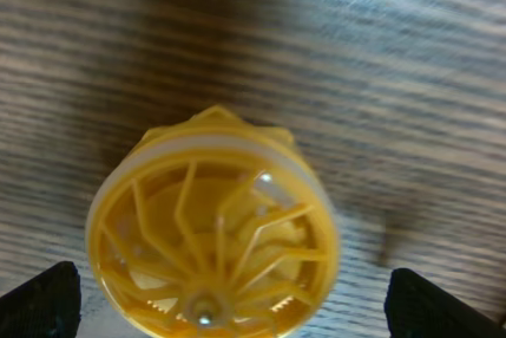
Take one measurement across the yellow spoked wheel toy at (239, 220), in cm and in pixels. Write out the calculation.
Physical span ≈ 5.1 cm
Opposite edges: (105, 296), (316, 177)
Span in the image = √((316 - 105)² + (296 - 177)²) = 242 px
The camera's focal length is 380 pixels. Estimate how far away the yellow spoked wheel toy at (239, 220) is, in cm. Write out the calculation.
Distance from the camera = focal length · physical span / span in the image = 380 · 5.1 / 242 = 8.0 cm
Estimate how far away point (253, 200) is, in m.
0.07
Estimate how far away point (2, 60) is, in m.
0.09
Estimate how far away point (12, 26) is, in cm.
8.4
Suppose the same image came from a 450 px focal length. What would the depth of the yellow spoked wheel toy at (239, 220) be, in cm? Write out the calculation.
Distance from the camera = focal length · physical span / span in the image = 450 · 5.1 / 242 = 9.5 cm
